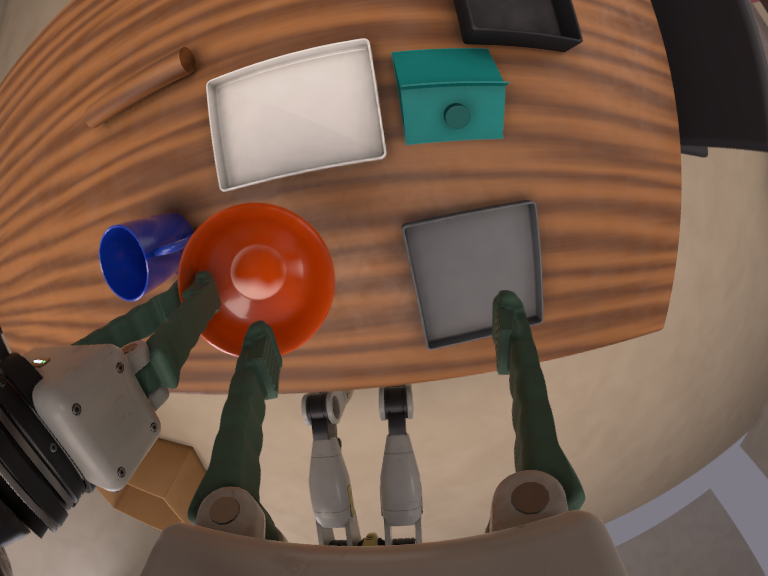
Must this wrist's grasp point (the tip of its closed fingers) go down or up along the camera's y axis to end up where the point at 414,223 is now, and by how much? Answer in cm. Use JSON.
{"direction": "up", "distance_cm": 10.3}

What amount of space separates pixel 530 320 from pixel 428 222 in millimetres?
218

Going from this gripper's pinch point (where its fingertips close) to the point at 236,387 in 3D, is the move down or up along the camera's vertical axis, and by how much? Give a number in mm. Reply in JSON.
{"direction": "down", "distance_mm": 18}

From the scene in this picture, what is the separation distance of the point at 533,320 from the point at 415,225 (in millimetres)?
230

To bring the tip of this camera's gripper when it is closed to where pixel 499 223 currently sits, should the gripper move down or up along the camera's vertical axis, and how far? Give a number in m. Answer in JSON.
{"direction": "up", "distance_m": 0.111}

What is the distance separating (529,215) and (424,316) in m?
0.205

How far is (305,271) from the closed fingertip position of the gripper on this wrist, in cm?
11.2

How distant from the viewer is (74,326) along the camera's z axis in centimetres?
46.4

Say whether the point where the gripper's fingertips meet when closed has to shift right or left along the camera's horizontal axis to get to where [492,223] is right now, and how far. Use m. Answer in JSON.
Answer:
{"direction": "right", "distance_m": 0.145}

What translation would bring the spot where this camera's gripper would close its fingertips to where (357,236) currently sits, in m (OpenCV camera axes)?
(-0.034, -0.092, 0.226)

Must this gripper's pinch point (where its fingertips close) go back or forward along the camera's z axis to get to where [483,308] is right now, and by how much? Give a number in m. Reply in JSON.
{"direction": "forward", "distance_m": 0.257}

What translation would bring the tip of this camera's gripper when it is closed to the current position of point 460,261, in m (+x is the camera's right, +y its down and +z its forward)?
(0.104, -0.060, 0.233)

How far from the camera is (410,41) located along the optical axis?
309mm

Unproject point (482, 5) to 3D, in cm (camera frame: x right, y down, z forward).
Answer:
(13.2, -37.9, 27.9)

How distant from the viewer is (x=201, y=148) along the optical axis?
35.5 cm

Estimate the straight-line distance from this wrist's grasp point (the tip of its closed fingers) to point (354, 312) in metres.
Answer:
0.268

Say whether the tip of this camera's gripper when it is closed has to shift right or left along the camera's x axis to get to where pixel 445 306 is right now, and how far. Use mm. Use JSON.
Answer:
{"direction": "right", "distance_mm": 87}

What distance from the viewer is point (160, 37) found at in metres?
0.282

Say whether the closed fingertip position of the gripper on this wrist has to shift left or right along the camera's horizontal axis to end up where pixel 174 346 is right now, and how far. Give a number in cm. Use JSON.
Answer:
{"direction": "left", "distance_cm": 10.5}

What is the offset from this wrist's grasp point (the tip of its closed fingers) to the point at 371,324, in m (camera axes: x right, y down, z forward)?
(-0.017, 0.028, 0.271)
